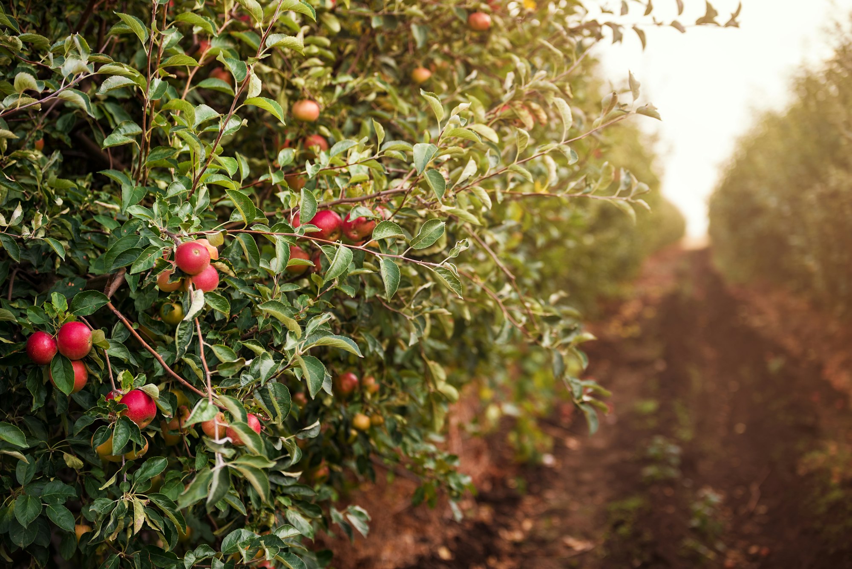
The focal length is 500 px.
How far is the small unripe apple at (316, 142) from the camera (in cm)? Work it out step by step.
Edges: (304, 141), (328, 144)
True size ≈ 8.8 cm
Apparent size = √((328 - 304)² + (144 - 141)²) = 24 px
Depth = focal length · true size / apparent size = 500 · 8.8 / 24 = 183.3 cm
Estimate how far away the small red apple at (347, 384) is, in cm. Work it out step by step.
Edges: (333, 384), (358, 384)
True size ≈ 8.8 cm
Apparent size = 358 - 333 = 25 px
Depth = focal length · true size / apparent size = 500 · 8.8 / 25 = 176.0 cm
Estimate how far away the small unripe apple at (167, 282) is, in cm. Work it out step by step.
Edges: (156, 280), (182, 280)
True size ≈ 5.9 cm
Apparent size = 182 - 156 = 26 px
Depth = focal length · true size / apparent size = 500 · 5.9 / 26 = 113.5 cm
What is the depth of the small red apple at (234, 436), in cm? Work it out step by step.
Edges: (230, 439), (259, 420)
True size ≈ 7.6 cm
Apparent size = √((259 - 230)² + (439 - 420)²) = 35 px
Depth = focal length · true size / apparent size = 500 · 7.6 / 35 = 108.6 cm
